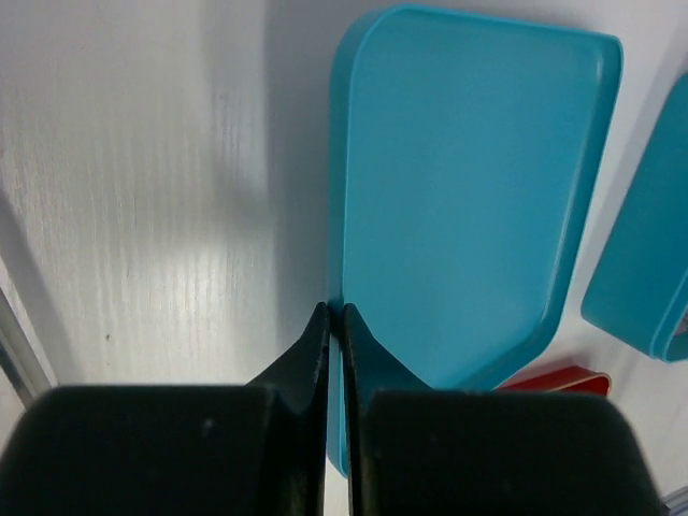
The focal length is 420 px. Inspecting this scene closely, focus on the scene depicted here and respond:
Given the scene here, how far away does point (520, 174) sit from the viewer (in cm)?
20.9

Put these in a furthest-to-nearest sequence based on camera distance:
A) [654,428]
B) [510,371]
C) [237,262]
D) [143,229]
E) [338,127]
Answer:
[654,428], [510,371], [237,262], [143,229], [338,127]

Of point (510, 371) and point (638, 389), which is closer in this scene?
point (510, 371)

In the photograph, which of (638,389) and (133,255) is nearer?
(133,255)

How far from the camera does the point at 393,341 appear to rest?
0.622 feet

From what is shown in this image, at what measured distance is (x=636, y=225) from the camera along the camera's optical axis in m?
0.28

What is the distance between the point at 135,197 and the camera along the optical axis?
0.16m

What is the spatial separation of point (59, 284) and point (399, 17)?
0.506ft

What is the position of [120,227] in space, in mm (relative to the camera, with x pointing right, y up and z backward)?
(-84, 12, -158)

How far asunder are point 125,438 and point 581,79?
0.826 ft

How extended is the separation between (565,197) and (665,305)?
102mm

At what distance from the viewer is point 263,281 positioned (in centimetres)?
19.3

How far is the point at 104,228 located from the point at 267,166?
6.6cm

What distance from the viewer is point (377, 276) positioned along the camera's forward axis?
0.17 m

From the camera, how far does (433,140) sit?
0.17 meters

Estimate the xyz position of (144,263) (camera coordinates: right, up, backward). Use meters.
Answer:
(-0.080, -0.001, -0.167)

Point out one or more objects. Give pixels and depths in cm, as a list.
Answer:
- teal lid (473, 195): 19.2 cm

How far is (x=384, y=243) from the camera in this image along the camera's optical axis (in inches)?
6.57
